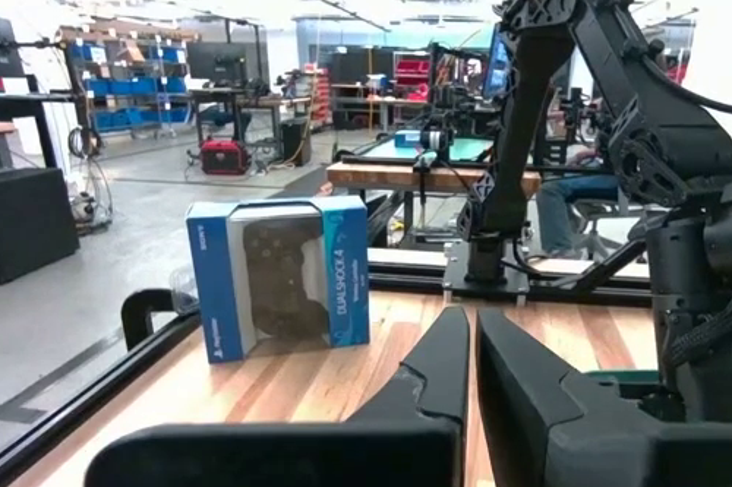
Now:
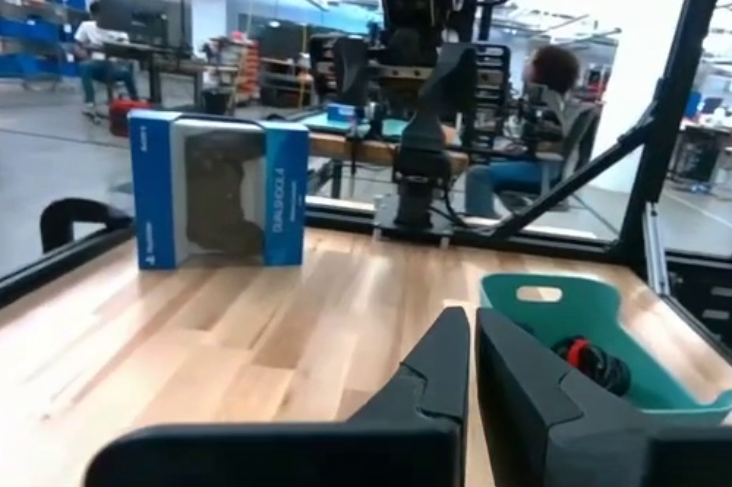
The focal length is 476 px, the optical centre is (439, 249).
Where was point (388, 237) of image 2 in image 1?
[460, 297]
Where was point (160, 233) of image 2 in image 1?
[225, 326]
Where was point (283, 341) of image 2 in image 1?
hidden
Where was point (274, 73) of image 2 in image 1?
[345, 97]
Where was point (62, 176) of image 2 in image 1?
[166, 217]
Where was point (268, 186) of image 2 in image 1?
[329, 268]
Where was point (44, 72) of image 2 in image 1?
[147, 121]
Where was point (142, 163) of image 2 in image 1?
[203, 260]
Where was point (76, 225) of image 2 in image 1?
[154, 316]
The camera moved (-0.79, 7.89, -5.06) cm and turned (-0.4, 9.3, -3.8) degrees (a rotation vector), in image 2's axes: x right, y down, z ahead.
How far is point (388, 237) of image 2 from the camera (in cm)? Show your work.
Match in image 1: (460, 297)
Lens distortion: small
Without the rotation = (460, 297) rotated by (0.4, -9.3, 3.8) degrees = (379, 293)
Shift in y = 293 − 237 = 56 px
Pixels from centre = 293 − 249 = 44 px
Depth = (focal length × move down − pixels from centre × move ahead) ÷ shift = (476 × 7.89 − 44 × (-5.06)) ÷ 56 = (3755.64 − (-222.64)) ÷ 56 = 3978.28 ÷ 56 = 71.0 cm
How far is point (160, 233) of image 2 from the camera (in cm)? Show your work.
Match in image 1: (225, 326)
Lens distortion: small
Without the rotation = (225, 326) rotated by (0.4, -9.3, 3.8) degrees = (119, 311)
Shift in y = 311 − 233 = 78 px
Pixels from centre = 311 − 249 = 62 px
Depth = (focal length × move down − pixels from centre × move ahead) ÷ shift = (476 × 7.89 − 62 × (-5.06)) ÷ 78 = (3755.64 − (-313.72)) ÷ 78 = 4069.36 ÷ 78 = 52.2 cm
